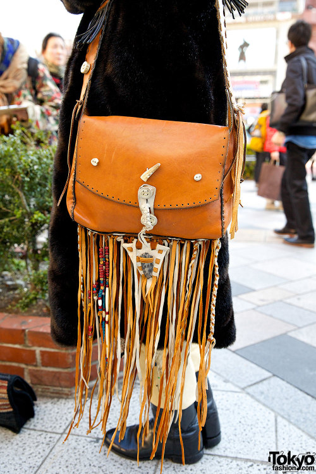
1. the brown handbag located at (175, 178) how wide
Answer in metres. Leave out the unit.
0.36
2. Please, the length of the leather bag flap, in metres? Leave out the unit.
0.31
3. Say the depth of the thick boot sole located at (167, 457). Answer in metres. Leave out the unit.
1.60
